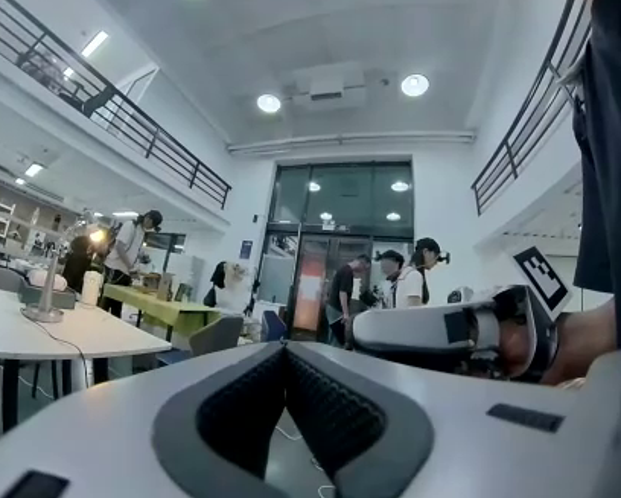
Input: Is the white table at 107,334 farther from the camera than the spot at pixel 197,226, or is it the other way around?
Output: The spot at pixel 197,226
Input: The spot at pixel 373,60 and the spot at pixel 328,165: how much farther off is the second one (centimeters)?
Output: About 205 centimeters
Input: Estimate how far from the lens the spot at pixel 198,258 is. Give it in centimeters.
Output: About 546 centimeters
